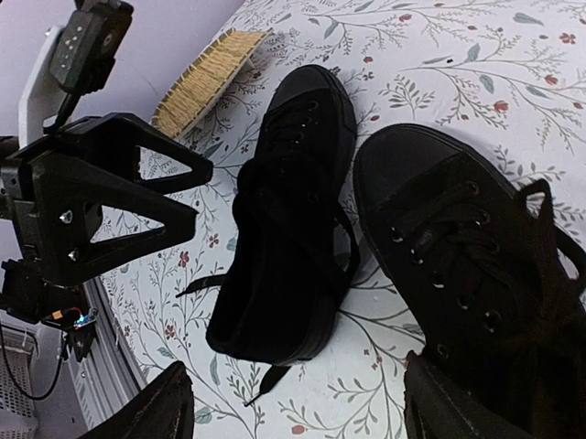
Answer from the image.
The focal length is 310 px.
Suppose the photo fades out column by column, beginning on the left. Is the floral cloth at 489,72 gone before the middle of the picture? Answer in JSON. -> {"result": "no"}
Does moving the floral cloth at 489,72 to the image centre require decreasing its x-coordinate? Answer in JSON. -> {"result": "yes"}
